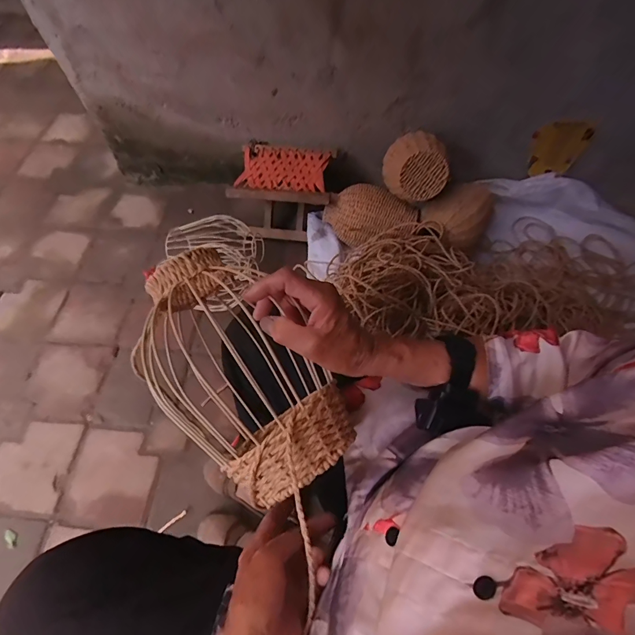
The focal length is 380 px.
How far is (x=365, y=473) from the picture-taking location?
1.185 ft

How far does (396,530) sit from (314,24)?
102.8cm

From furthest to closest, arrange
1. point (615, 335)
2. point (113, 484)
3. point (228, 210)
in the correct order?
point (228, 210), point (615, 335), point (113, 484)

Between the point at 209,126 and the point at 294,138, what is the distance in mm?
260

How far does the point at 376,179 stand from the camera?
1.363 m

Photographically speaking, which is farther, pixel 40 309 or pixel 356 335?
pixel 40 309

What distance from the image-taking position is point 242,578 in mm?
299

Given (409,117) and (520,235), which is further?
(520,235)

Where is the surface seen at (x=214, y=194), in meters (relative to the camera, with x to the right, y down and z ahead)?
(-0.356, -0.424, 1.301)

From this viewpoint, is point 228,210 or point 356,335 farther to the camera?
point 228,210

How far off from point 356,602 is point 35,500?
88.2cm

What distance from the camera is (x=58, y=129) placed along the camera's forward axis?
5.305ft

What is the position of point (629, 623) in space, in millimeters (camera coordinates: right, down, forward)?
(121, 119, 147)

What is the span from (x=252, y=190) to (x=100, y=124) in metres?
0.557

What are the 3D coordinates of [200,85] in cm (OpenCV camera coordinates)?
(-32.5, -64.3, 104.6)

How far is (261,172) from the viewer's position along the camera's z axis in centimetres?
111.1

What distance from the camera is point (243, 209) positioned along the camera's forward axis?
1.307 m

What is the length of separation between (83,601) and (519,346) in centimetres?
47.2

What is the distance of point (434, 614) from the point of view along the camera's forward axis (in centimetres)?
20.6

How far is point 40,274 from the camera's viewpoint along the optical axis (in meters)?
1.153

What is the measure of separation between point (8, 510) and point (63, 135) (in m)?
1.503

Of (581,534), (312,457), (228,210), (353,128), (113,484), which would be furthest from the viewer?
(228,210)

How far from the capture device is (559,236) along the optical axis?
1276 mm
